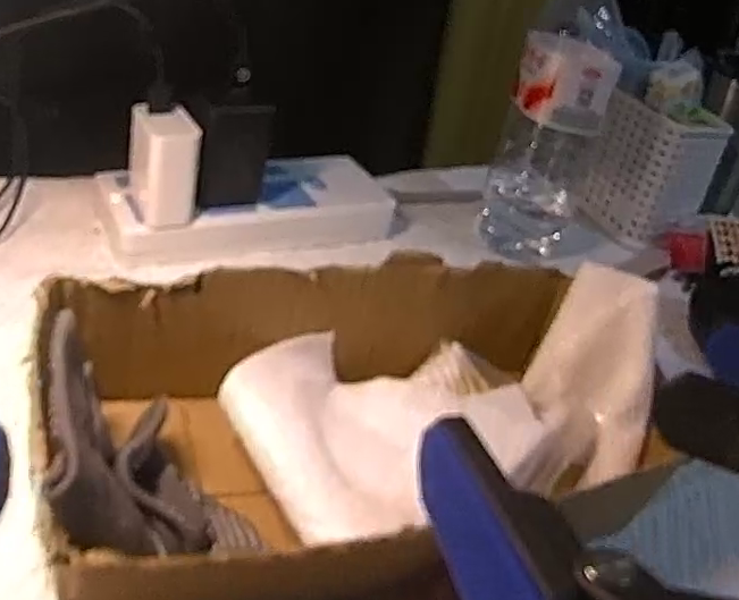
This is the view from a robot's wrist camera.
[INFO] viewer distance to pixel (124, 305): 26 cm.
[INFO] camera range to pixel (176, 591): 19 cm.
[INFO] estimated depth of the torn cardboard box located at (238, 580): 19 cm.
